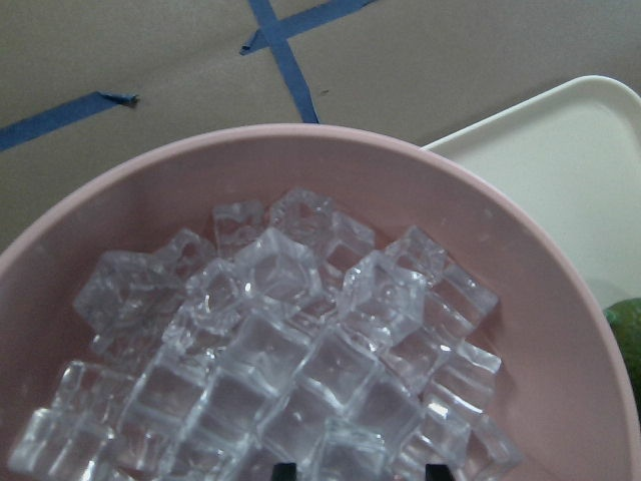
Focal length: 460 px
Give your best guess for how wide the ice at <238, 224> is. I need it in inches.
Looks like 0.7 inches.
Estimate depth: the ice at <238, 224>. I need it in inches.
About 6.7 inches from the camera.
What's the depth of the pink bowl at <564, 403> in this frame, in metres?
That's 0.161 metres.
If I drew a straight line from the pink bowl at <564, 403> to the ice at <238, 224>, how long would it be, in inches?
About 5.2 inches.
